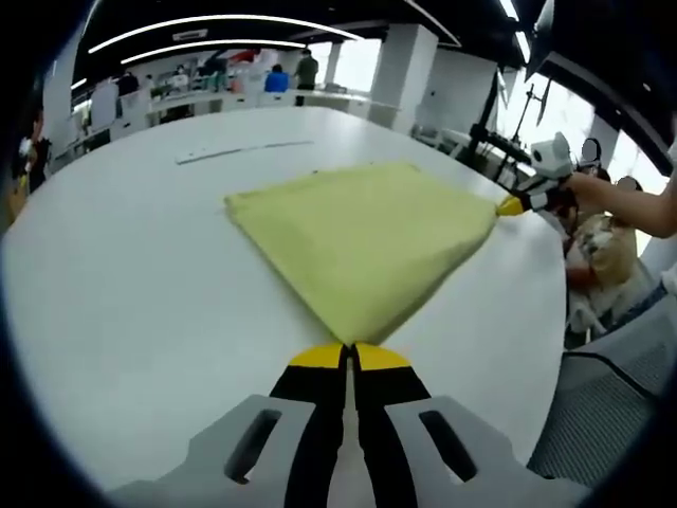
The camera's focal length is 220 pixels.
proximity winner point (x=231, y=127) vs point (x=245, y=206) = point (x=245, y=206)
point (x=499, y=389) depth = 113 mm
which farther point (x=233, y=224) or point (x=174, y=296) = point (x=233, y=224)
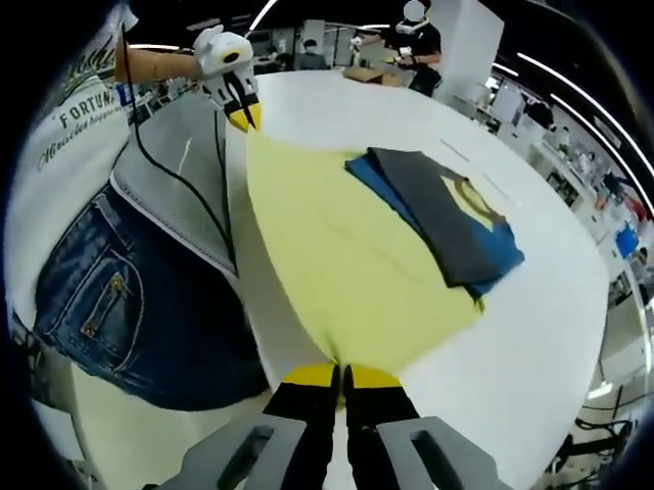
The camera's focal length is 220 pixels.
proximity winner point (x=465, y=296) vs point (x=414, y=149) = point (x=465, y=296)
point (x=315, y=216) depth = 263 mm
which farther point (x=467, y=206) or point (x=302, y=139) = point (x=302, y=139)
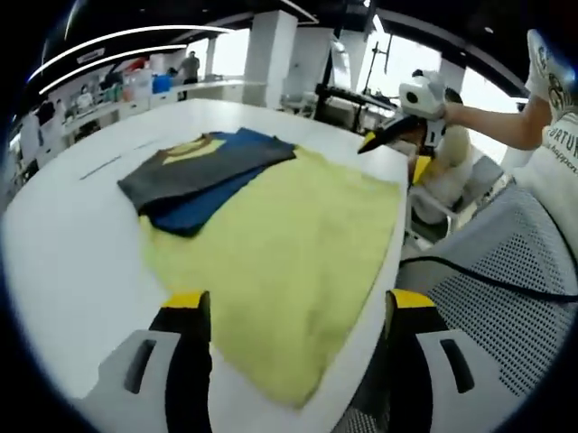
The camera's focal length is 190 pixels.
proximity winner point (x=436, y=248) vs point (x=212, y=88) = point (x=436, y=248)
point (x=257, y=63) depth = 3267 mm
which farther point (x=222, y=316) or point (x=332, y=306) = point (x=332, y=306)
